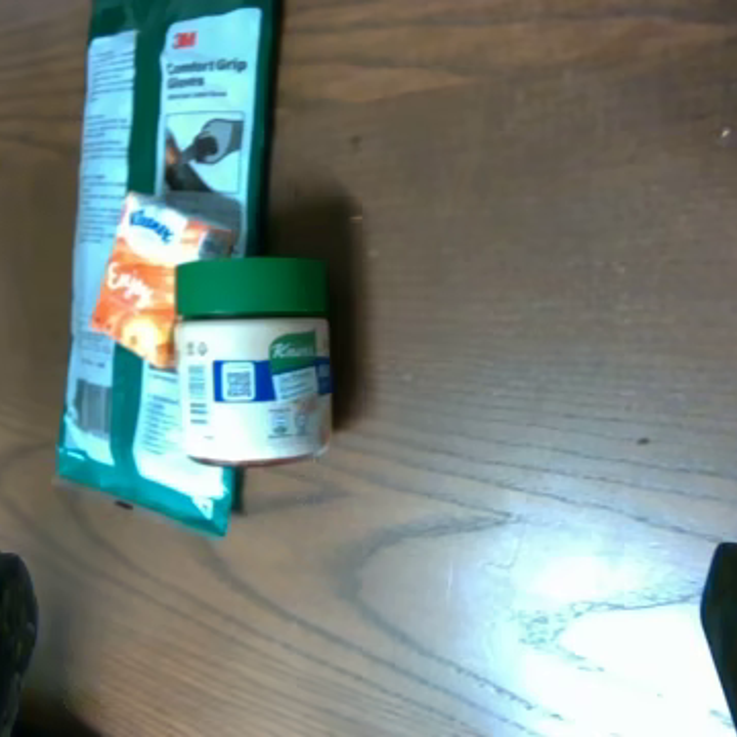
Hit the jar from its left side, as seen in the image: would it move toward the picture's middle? Yes.
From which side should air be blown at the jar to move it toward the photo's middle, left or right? Left.
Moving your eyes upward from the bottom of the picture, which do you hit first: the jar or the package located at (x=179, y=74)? The jar.
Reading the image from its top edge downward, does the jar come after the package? Yes.
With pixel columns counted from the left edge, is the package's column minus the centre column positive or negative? Negative.
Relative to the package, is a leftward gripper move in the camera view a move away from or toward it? Toward.
